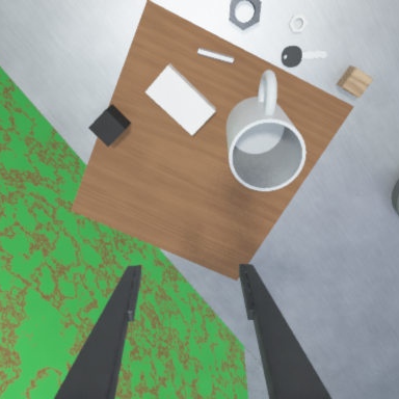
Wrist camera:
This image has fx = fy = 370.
Operator: How far in the gripper's pointing direction does the key lie beyond the fingertips?
(A) 12.0 inches
(B) 18.0 inches
Robot: A
Operator: In image space from the wrist cam, does the gripper go up or down toward the key?
(A) down
(B) up
Robot: B
Operator: If the end effector should aim straight at the driver bit, what in-plane move is needed?
(A) 1.2 inches left / 2.3 inches up
(B) 1.2 inches right / 2.3 inches up
(C) 1.2 inches right / 2.3 inches down
(D) 1.2 inches left / 2.3 inches down
Robot: B
Operator: Is the mug within a radius of 6 inches around the gripper fingertips?
(A) Yes
(B) No
Robot: B
Operator: How far in front of the tool tip does the driver bit sit along the gripper's axis, ignoring sideways offset?
(A) 5.6 inches
(B) 12.2 inches
(C) 2.6 inches
Robot: B
Operator: Left or right of the claw is the key?
(A) left
(B) right
Robot: B
